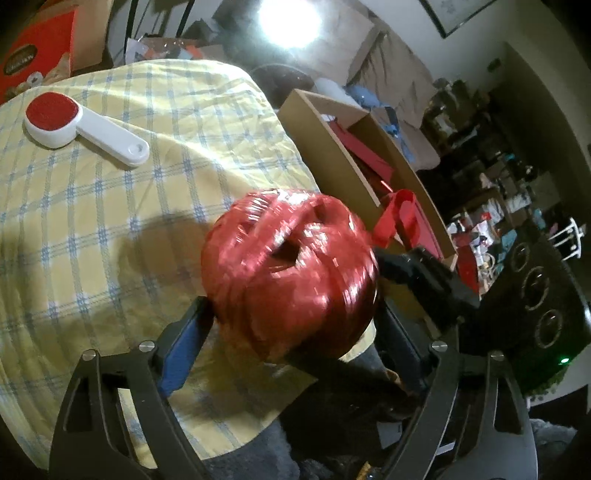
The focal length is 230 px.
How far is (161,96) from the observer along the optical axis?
20.5cm

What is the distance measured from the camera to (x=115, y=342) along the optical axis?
10.9 centimetres

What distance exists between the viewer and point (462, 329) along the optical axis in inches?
4.75

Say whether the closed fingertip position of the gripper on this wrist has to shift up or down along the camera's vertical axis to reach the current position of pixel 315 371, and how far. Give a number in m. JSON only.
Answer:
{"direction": "down", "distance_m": 0.025}

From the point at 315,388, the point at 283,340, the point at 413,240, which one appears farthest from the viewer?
the point at 413,240

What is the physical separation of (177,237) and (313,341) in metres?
0.135

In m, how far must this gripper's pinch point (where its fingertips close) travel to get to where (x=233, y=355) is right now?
0.075

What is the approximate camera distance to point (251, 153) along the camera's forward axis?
243mm

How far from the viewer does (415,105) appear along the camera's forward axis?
4.789ft

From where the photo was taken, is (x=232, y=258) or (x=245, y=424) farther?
(x=245, y=424)

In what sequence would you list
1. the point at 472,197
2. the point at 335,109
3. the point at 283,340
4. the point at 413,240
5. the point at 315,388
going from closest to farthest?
the point at 283,340 < the point at 315,388 < the point at 413,240 < the point at 335,109 < the point at 472,197

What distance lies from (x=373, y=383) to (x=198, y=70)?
15.85 inches

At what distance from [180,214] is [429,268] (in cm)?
20.5

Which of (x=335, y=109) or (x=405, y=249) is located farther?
(x=335, y=109)

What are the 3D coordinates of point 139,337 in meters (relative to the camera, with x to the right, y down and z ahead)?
(-0.109, 0.070, 0.122)

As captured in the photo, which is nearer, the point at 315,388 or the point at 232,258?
the point at 232,258

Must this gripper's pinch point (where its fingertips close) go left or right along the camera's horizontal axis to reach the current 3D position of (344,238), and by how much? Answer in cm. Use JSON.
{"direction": "right", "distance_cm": 2.4}

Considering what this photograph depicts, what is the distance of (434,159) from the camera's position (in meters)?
1.615

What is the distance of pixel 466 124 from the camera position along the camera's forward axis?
90.47 inches

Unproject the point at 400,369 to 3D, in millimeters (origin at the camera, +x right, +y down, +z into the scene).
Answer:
(44, 55, 75)

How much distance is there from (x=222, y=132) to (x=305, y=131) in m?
0.136

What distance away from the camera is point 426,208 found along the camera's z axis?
42.9 cm

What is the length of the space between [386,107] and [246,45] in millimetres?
879

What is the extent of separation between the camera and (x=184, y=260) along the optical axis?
16.4 cm

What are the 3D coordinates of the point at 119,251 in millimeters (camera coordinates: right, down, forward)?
(-133, 11, 136)

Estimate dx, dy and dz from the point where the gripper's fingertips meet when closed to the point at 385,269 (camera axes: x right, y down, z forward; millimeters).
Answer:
(64, -13, 17)

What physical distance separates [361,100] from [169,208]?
1.092 meters
